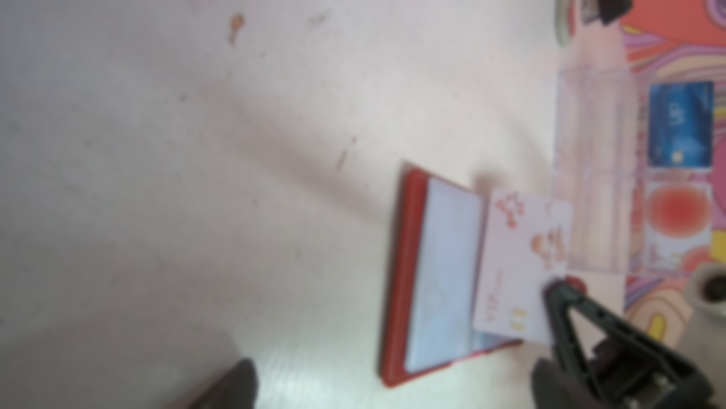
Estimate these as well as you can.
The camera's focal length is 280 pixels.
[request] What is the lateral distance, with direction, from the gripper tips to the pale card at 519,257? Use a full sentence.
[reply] With respect to the gripper tips, the lateral displacement of the pale card at 519,257 is 3.2 inches right.
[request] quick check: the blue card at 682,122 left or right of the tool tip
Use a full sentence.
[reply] Relative to the end effector, the blue card at 682,122 falls on the right.
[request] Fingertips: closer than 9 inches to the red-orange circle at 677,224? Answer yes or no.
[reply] no
